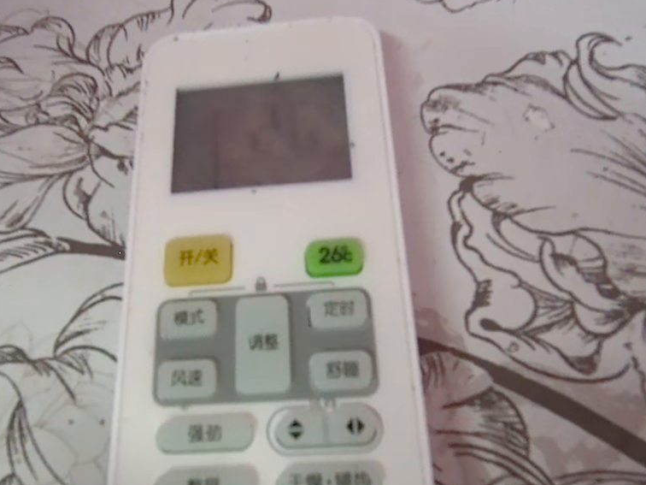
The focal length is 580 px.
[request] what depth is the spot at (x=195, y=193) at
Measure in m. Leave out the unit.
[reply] 0.118
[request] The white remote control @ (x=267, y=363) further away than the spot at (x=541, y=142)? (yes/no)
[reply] no
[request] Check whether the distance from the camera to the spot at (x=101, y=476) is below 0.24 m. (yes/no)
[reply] yes
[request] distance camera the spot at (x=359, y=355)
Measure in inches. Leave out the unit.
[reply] 4.0
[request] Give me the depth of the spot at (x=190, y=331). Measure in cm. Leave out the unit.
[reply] 10.5
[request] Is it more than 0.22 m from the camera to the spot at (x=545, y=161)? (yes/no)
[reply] no
